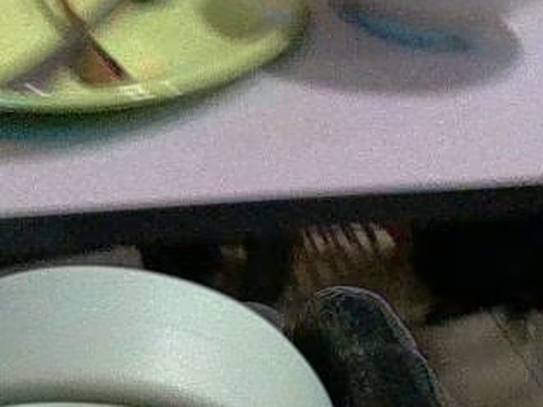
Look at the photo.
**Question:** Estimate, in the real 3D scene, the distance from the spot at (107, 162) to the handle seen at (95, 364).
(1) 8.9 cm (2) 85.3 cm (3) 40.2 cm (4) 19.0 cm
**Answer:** (4) 19.0 cm

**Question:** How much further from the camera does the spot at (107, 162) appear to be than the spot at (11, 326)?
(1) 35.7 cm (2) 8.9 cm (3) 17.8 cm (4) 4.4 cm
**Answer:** (3) 17.8 cm

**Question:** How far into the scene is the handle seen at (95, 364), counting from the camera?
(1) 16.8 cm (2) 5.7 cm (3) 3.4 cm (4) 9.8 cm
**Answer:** (2) 5.7 cm

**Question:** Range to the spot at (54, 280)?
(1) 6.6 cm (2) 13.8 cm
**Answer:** (1) 6.6 cm

